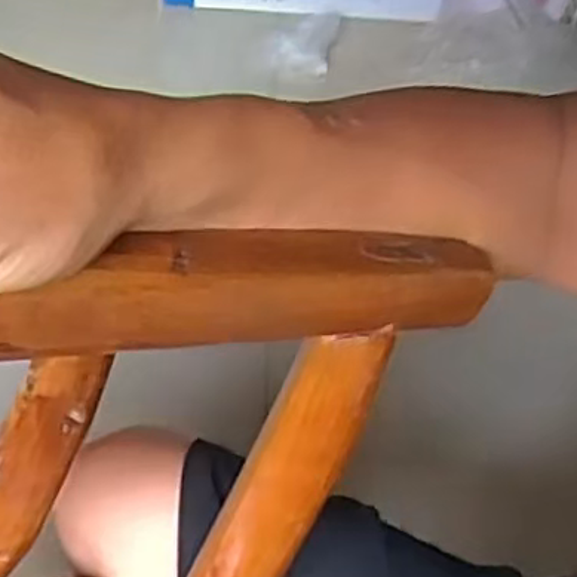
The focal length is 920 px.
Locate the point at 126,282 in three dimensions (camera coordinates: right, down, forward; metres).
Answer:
(-0.046, -0.002, 0.259)

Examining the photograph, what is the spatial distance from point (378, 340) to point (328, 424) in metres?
0.039

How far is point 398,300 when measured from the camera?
1.073 ft

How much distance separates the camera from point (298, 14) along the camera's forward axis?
179.8 centimetres

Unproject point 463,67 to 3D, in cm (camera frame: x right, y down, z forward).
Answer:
(31.7, -40.3, 172.6)

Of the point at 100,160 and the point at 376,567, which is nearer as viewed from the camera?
the point at 100,160

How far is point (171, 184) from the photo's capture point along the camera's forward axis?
0.845 feet

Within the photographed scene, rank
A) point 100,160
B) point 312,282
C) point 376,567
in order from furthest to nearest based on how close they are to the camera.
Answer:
point 376,567 > point 312,282 > point 100,160

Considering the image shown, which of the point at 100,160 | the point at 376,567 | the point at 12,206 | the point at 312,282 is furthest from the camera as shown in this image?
the point at 376,567

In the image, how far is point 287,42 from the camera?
1637 millimetres

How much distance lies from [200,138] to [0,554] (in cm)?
18.5

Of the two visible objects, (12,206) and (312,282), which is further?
(312,282)

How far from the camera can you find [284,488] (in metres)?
0.370

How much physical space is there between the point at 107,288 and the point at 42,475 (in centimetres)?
8.9

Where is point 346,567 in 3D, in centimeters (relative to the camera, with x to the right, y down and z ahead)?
(3.4, 16.7, 54.8)

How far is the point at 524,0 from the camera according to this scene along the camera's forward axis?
1.746m

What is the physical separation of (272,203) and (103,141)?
0.078m

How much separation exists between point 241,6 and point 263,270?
162.6 cm

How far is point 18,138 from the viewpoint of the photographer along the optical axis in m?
0.215

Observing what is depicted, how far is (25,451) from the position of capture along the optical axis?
0.299 meters

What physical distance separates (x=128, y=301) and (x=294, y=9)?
1.630m

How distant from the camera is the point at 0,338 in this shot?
0.797 feet
